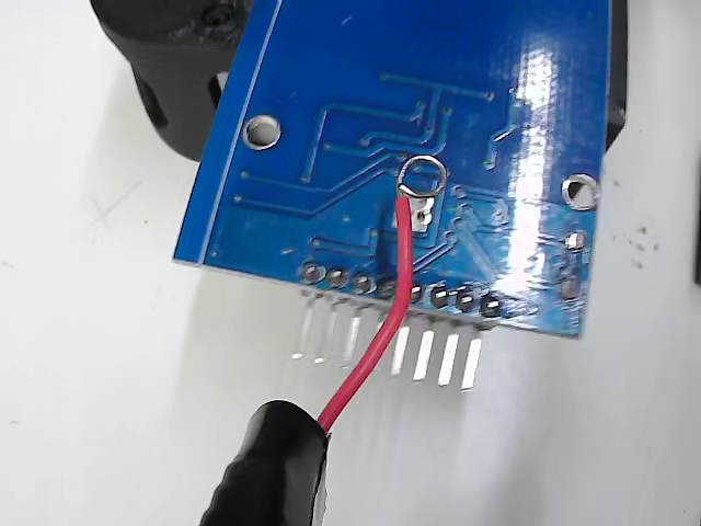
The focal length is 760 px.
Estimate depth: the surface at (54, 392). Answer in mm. Close to 225 mm.
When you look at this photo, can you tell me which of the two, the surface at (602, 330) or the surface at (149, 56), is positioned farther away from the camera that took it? The surface at (602, 330) lies farther out.
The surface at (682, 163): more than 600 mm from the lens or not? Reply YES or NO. NO
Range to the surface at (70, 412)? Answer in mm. It's 223 mm away.
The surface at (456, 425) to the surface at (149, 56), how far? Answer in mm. I'd say 138 mm.
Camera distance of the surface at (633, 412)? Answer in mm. It's roughly 222 mm from the lens.
